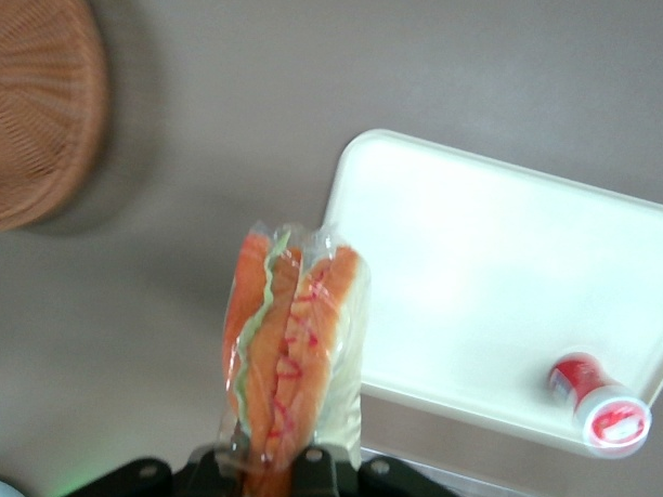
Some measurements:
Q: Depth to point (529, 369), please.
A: Around 44.4 centimetres.
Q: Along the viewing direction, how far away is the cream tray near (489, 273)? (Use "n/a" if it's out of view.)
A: Maybe 42.3 centimetres.
